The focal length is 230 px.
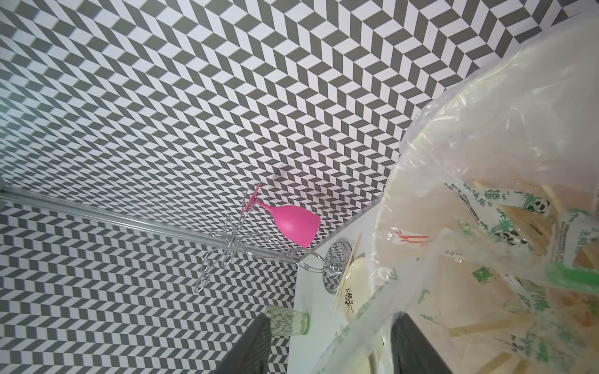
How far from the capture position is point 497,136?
0.120m

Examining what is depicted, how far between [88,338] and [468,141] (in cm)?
97.1

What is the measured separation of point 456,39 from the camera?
0.287 m

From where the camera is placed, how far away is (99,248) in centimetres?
78.1

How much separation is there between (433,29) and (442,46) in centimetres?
2.8

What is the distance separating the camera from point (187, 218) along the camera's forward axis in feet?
2.764

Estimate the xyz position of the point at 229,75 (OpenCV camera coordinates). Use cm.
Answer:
(-10.9, -16.7, 38.0)

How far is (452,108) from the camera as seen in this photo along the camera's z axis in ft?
0.418

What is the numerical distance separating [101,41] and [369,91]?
1.334ft

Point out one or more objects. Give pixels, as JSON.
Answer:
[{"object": "green band", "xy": [583, 278]}, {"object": "clear sleeve", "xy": [361, 316]}]

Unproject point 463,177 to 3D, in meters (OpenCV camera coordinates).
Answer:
(0.109, -0.006, 0.141)

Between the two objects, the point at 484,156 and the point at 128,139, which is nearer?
the point at 484,156

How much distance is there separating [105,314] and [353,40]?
3.042 ft

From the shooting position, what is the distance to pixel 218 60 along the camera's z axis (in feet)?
1.191

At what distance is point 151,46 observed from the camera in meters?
0.362

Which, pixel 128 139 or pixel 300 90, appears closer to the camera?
pixel 300 90

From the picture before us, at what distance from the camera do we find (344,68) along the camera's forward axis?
0.342 meters

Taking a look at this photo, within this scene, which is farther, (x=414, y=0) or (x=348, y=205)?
(x=348, y=205)
